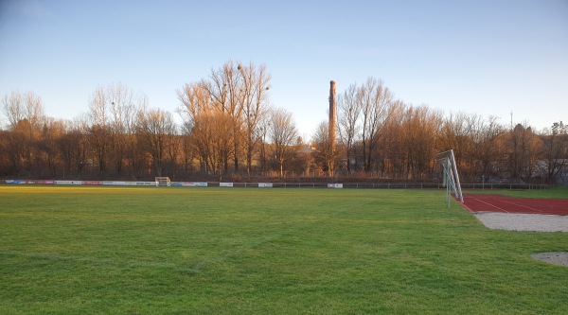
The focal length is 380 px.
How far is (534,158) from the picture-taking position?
55.1m

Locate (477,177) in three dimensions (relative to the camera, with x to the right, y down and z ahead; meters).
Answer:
(28.69, 2.95, 56.62)

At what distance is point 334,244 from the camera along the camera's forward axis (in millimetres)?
9805

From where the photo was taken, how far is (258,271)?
711 cm

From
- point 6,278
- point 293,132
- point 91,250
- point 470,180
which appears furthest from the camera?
point 293,132

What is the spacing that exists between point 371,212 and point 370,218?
8.95 feet

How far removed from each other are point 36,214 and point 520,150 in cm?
5957

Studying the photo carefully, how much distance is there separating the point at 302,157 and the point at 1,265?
5848cm

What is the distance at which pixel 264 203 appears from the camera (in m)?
22.3

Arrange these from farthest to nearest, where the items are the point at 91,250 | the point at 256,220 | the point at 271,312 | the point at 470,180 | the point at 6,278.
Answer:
the point at 470,180 > the point at 256,220 > the point at 91,250 > the point at 6,278 > the point at 271,312

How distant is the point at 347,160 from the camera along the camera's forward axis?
64.9 metres

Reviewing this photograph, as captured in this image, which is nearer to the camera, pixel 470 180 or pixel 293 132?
pixel 470 180

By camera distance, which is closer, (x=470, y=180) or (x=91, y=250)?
(x=91, y=250)

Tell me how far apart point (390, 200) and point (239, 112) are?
39.9m

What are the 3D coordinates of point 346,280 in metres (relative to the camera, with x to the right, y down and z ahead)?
(1.06, 2.11, 6.55)

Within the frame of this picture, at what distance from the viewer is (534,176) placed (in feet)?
183

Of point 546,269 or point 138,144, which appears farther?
point 138,144

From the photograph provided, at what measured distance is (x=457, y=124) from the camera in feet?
187

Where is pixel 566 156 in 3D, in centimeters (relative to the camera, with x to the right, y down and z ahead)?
(4151, -14, 5612)

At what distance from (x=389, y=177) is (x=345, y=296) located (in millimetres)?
53568

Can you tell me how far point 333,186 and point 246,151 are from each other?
669 inches

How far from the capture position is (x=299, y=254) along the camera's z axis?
8.53m

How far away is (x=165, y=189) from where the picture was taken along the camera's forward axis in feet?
137
